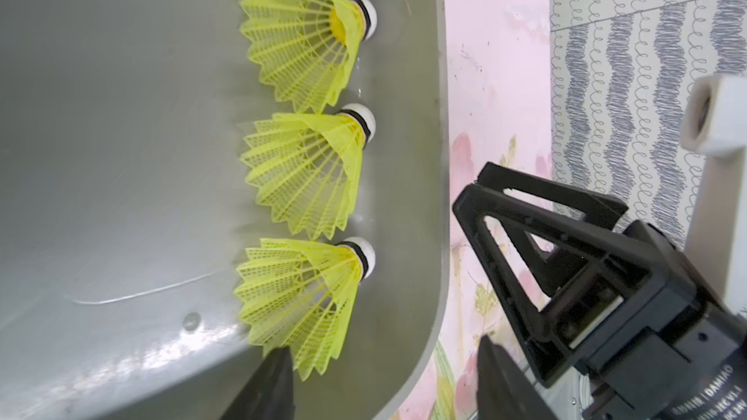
What's the distance from the claw tips to the neon yellow shuttlecock at pixel 302,278?
(a) 13 centimeters (b) 24 centimeters
Answer:
a
